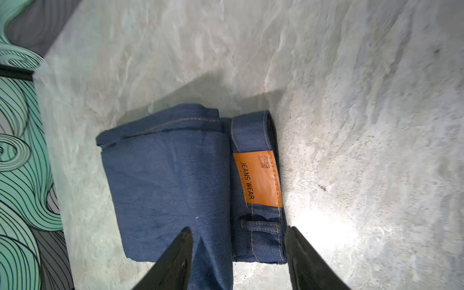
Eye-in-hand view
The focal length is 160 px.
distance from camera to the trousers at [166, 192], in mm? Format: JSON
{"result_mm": 246}
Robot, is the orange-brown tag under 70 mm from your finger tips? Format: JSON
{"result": false}
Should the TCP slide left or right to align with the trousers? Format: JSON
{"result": "left"}
